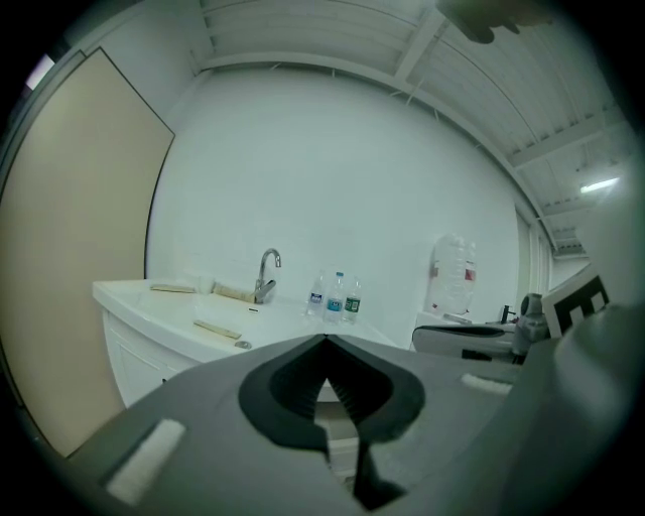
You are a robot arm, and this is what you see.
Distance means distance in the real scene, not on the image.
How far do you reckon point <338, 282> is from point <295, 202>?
Around 46.2 centimetres.
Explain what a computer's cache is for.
A cache keeps frequently used data close at hand so it can be accessed faster.
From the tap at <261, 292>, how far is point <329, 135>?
Around 98.1 centimetres.
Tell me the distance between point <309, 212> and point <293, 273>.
Around 32.5 centimetres.
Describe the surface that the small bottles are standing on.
A white countertop
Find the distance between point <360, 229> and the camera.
Around 79.2 centimetres.
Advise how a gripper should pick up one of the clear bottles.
Grip it gently around the middle and keep it upright so the thin plastic isn't crushed.
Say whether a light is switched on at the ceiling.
Yes, a light is on.
